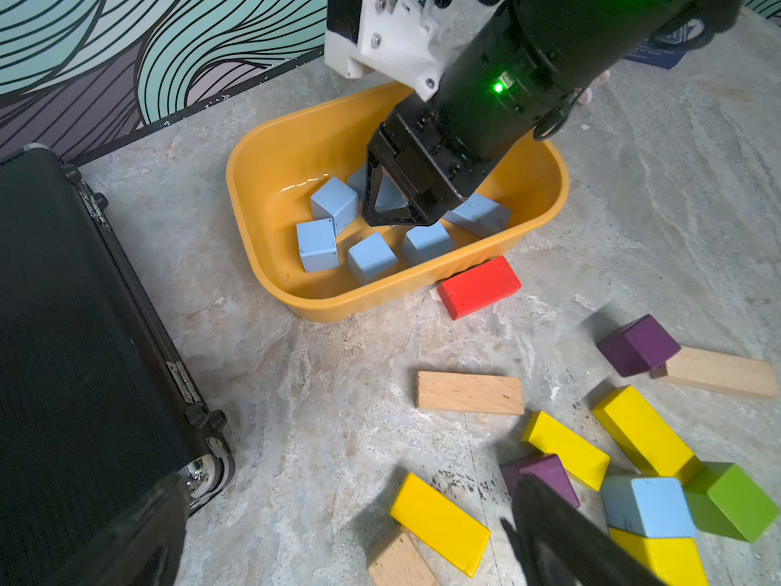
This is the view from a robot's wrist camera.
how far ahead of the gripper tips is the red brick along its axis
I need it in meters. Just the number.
0.181
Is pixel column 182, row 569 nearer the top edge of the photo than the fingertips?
no
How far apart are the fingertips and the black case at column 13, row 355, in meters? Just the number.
0.238
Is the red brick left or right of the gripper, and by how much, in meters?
right 0.107
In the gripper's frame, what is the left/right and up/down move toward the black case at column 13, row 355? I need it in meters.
left 0.210, then down 0.034
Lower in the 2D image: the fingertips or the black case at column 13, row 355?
the fingertips
